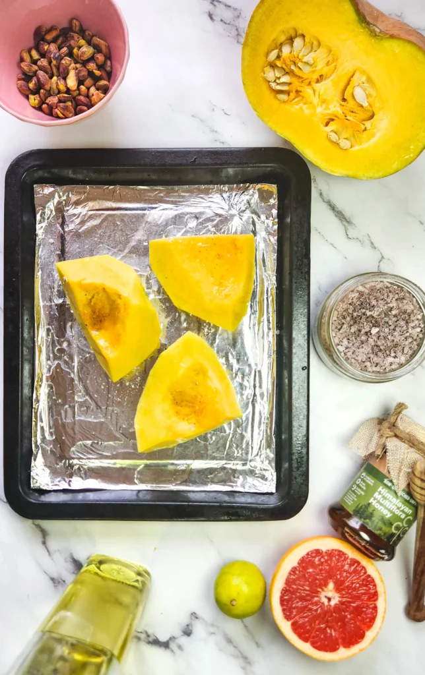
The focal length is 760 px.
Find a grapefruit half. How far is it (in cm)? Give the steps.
Pixel: (328, 598)
Endpoints: (302, 542), (353, 655)
Size in pixels = sqrt((353 - 302)^2 + (655 - 542)^2) = 124 px
Actual size ≈ 10.4 cm
Depth = focal length * actual size / size in pixels = 760 * 10.4 / 124 = 63.7 cm
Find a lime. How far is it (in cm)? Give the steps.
Pixel: (239, 589)
Endpoints: (237, 618), (242, 560)
Size in pixels = sqrt((242 - 237)^2 + (618 - 560)^2) = 58 px
Actual size ≈ 4.8 cm
Depth = focal length * actual size / size in pixels = 760 * 4.8 / 58 = 62.9 cm
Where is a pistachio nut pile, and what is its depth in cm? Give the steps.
Pixel: (65, 70)
Endpoints: (33, 107), (96, 35)
Size in pixels = sqrt((96 - 33)^2 + (107 - 35)^2) = 96 px
Actual size ≈ 7.7 cm
Depth = focal length * actual size / size in pixels = 760 * 7.7 / 96 = 61.0 cm
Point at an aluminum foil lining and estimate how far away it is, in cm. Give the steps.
Pixel: (109, 406)
Endpoints: (147, 487), (150, 188)
Size in pixels = sqrt((150 - 147)^2 + (487 - 188)^2) = 299 px
Actual size ≈ 25.7 cm
Depth = focal length * actual size / size in pixels = 760 * 25.7 / 299 = 65.3 cm
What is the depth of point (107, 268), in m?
0.60
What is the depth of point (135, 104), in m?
0.65
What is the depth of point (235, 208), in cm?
65.2
